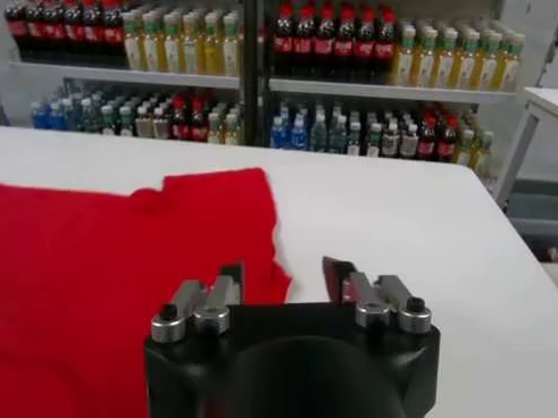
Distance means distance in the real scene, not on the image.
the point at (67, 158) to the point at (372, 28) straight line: 1088 millimeters.
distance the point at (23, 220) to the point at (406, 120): 1357 millimeters.
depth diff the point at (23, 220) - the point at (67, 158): -149 millimeters.
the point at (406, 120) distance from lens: 1487 millimeters.
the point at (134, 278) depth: 391 millimeters.
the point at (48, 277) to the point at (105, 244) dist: 67 millimeters.
